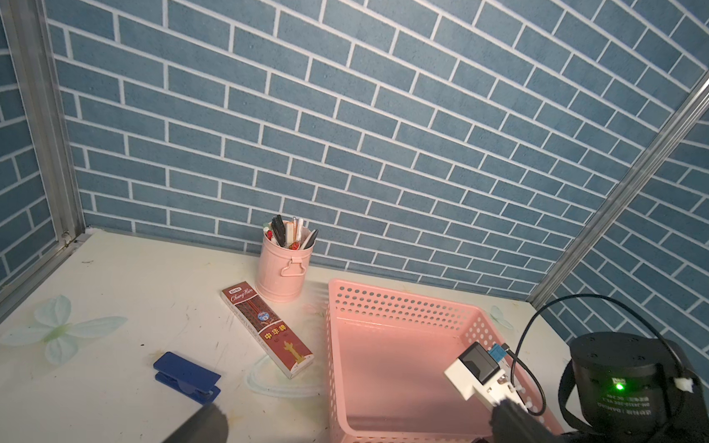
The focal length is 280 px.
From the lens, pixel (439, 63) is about 0.53 m away.
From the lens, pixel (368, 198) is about 0.63 m away.
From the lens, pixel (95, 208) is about 0.55 m away.
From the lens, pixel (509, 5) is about 0.51 m away.
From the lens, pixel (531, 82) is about 0.57 m away.
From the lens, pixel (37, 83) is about 0.43 m away.
